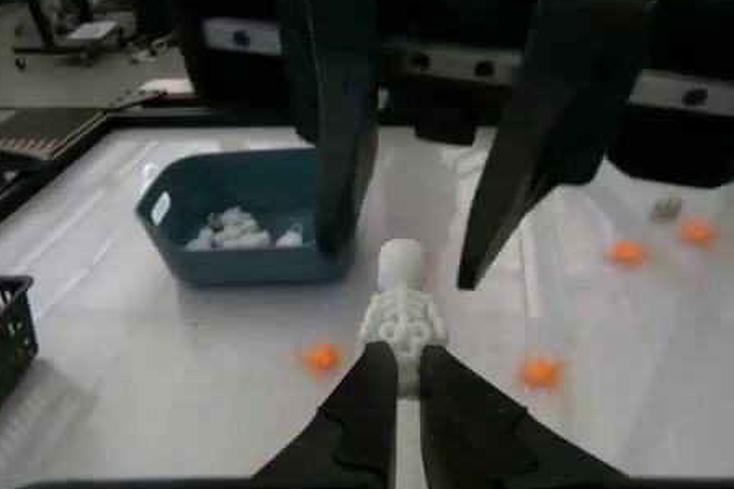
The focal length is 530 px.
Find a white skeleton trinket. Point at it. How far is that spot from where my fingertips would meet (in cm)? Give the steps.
Where the fingertips would meet: pixel (408, 369), depth ≈ 11.0 cm
White skeleton trinket: pixel (401, 318), depth ≈ 11.4 cm
Forward = object depth - fingertip depth = 11.4 - 11.0 = 0.4 cm
Right of the fingertips ≈ -0.1 cm
Down from the fingertips ≈ -1.0 cm
Straight-line distance = √(forward² + right² + down²) = √(0.4² + (-0.1)² + (-1.0)²) = 1.1 cm
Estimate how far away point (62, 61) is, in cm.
388.3
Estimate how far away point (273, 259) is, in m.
0.354
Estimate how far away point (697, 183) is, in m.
0.167
